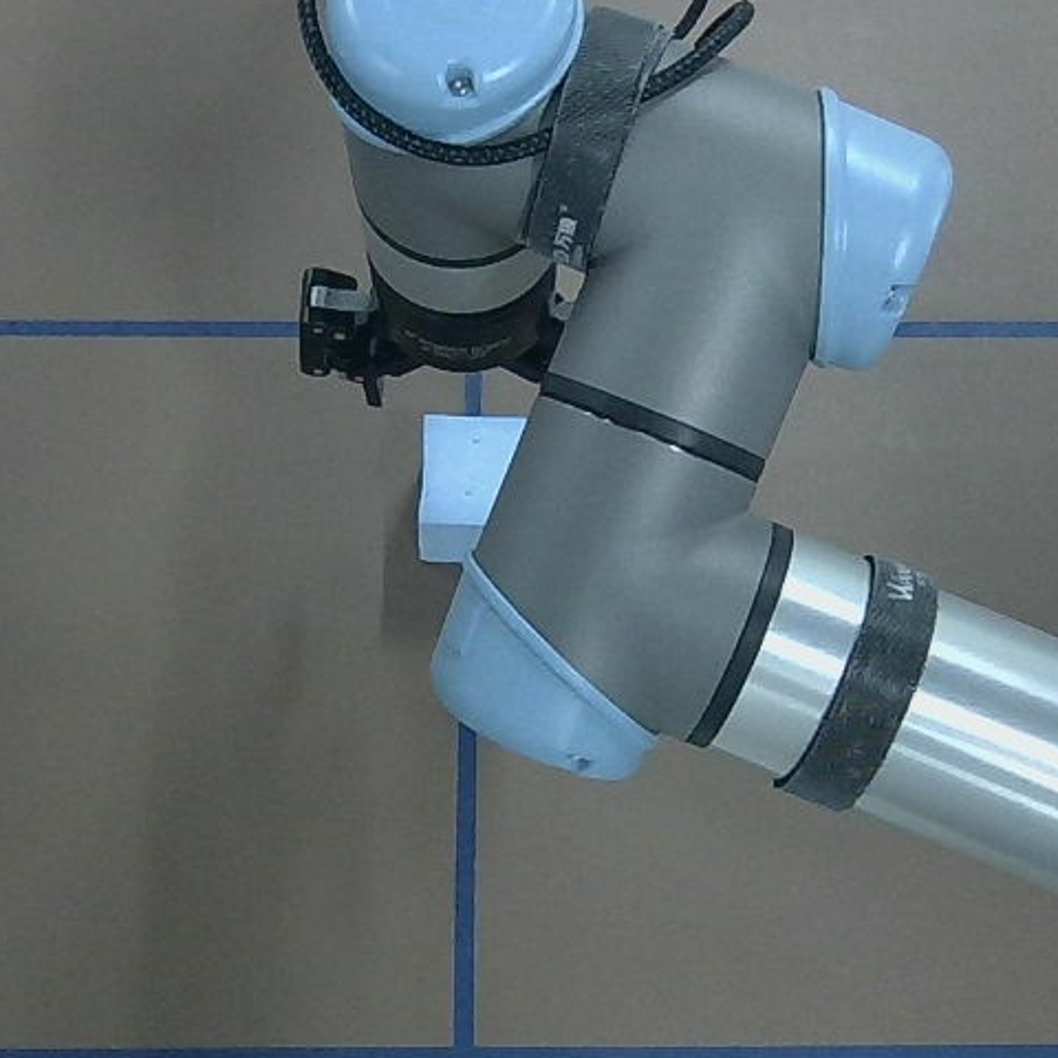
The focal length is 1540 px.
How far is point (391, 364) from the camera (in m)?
0.680
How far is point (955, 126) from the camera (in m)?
0.950
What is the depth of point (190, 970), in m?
0.769
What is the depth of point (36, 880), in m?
0.789
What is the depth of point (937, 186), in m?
0.453
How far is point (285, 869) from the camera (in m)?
0.789
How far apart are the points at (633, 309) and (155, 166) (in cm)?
56.1
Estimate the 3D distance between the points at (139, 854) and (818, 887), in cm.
34.9
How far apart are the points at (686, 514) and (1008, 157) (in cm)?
59.0
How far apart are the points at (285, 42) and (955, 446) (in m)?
0.482
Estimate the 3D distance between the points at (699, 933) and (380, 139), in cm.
47.2
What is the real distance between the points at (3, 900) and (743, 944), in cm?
37.8
